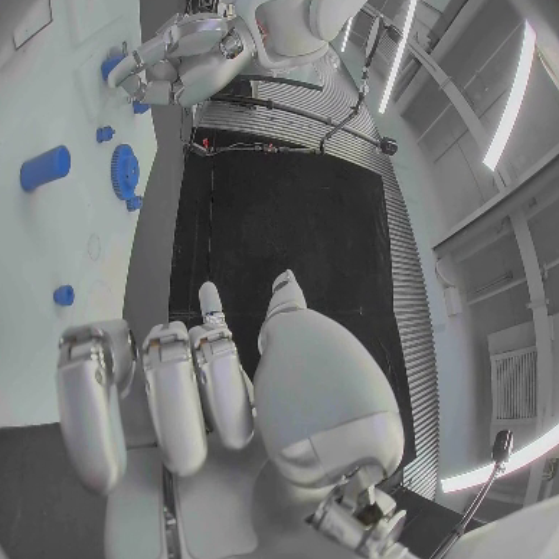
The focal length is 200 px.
Query: I'd like the distance from the camera to the surface at 133,274. Roughly is fine.
Result: 0.3 m from the camera.
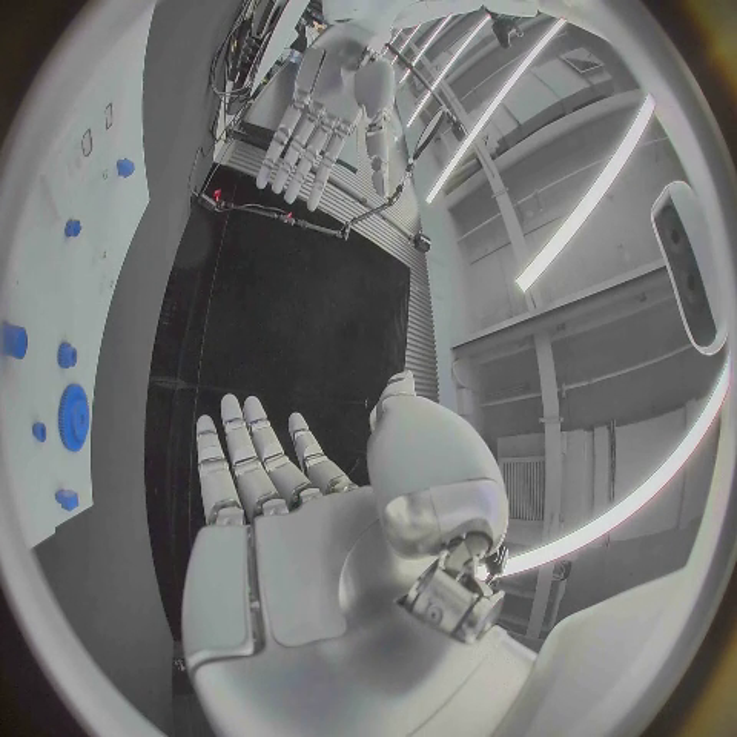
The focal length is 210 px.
Query: I'd like the distance from the camera to the surface at 452,280. Roughly is fine.
Result: 2.4 m from the camera.
